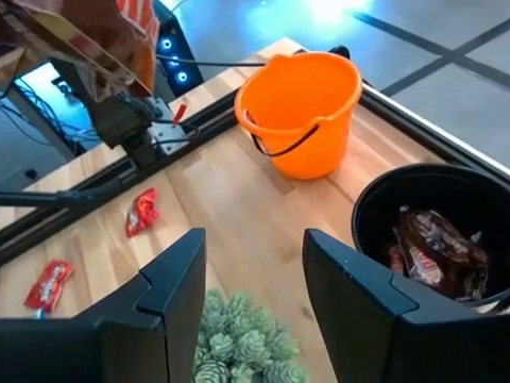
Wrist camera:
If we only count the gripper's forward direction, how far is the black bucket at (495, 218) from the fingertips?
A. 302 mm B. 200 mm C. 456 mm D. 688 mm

B

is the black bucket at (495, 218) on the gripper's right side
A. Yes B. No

A

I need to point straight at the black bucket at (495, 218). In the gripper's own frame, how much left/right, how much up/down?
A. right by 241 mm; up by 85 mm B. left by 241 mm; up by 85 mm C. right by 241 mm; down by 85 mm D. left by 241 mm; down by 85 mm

C

